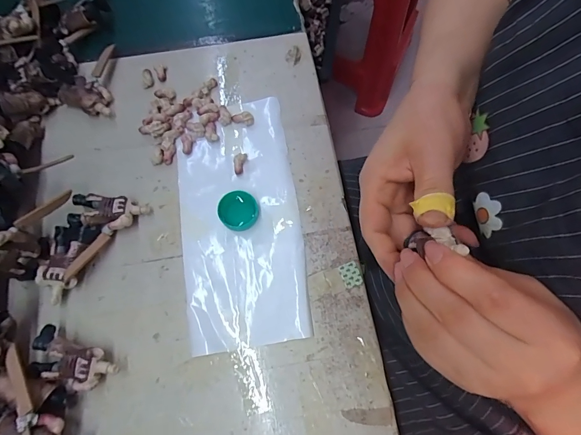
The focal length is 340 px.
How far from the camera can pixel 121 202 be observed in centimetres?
27.7

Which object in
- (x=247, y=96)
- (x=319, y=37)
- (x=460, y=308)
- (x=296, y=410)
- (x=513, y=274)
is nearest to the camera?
(x=460, y=308)

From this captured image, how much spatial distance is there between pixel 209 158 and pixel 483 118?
8.84 inches

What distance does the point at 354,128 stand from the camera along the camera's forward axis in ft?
3.698

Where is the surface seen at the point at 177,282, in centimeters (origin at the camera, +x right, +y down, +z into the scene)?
(-9.0, 5.2, 27.2)

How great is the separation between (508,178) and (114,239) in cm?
30.4

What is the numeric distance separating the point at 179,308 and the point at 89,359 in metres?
0.066

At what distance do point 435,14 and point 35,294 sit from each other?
16.34 inches

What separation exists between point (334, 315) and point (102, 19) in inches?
14.32

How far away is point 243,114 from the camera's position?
1.012 feet

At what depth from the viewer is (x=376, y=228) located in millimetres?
232

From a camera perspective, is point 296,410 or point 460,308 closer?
point 460,308

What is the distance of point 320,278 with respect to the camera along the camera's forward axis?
10.71 inches

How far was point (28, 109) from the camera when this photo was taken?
11.92 inches

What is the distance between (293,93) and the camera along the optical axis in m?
0.323

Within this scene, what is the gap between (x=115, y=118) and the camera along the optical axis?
0.318 m

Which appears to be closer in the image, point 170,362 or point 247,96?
point 170,362

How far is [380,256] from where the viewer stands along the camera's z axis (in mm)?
231

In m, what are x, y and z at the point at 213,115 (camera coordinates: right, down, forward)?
(-0.070, -0.093, 0.310)

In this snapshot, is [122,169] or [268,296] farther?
[122,169]

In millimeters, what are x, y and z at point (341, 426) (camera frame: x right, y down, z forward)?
(36, 147, 240)

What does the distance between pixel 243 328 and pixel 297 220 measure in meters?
0.096

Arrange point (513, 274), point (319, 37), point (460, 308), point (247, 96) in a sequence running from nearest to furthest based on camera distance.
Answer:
1. point (460, 308)
2. point (513, 274)
3. point (247, 96)
4. point (319, 37)
